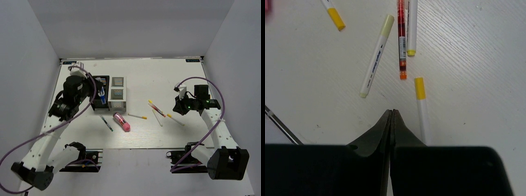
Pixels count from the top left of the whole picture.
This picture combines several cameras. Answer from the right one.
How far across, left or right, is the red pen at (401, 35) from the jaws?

right 0.3 in

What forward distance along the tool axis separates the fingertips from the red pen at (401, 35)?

about 5.5 in

